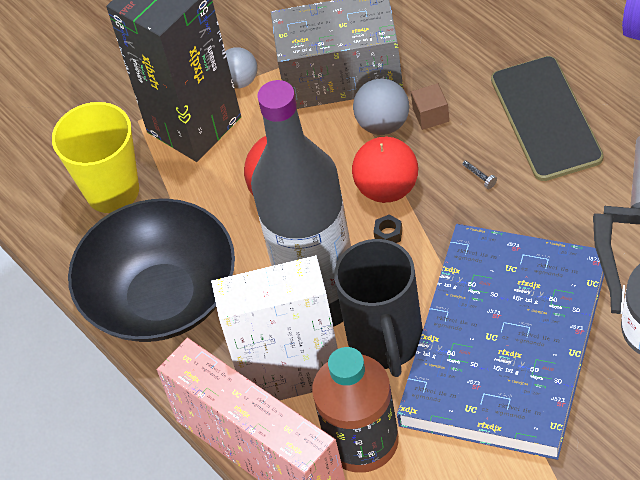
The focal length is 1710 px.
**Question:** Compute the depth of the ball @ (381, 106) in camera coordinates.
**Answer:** Approximately 170 cm

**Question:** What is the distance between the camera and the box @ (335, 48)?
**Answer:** Approximately 171 cm

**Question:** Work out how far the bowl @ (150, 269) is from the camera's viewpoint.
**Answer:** Approximately 167 cm

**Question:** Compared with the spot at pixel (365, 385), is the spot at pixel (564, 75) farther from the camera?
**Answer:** Yes

